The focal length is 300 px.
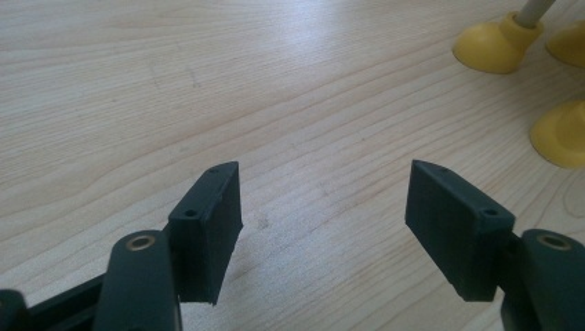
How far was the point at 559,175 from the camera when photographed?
17.4 cm

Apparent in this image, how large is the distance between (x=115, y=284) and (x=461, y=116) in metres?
0.20

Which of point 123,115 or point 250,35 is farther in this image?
point 250,35

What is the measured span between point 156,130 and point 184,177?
0.03 meters

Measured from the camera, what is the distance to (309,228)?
0.473ft

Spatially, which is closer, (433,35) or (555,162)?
(555,162)

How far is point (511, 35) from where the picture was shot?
7.52 inches

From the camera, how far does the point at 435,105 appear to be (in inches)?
7.52

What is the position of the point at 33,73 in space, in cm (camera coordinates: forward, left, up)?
(17.2, 15.0, 5.3)

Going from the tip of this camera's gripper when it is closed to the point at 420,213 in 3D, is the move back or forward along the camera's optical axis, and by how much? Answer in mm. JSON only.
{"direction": "back", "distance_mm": 20}

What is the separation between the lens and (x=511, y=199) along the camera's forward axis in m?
0.16

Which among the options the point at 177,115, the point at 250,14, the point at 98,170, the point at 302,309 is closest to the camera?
the point at 302,309

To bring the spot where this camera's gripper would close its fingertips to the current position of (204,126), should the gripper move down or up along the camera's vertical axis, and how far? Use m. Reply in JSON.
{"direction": "up", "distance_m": 0.029}

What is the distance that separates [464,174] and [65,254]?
0.661 feet

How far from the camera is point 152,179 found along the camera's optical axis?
5.83 inches

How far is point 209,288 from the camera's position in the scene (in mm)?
72

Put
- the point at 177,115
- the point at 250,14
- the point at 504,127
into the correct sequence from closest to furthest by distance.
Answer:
the point at 177,115 → the point at 504,127 → the point at 250,14

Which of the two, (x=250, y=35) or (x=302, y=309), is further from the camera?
(x=250, y=35)

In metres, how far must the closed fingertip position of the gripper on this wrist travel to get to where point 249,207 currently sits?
0.05

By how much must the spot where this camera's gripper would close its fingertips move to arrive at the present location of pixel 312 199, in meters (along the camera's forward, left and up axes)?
(0.038, 0.000, -0.010)

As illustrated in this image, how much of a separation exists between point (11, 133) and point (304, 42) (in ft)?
0.58

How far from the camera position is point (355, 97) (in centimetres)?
18.8

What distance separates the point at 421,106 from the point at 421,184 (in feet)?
0.37

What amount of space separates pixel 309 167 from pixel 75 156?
0.391ft

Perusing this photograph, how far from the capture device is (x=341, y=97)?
18.6 centimetres

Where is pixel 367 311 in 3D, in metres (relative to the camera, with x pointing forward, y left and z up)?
(0.129, -0.032, -0.063)

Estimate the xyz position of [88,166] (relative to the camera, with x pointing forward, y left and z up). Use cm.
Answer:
(14.8, 10.2, 0.0)
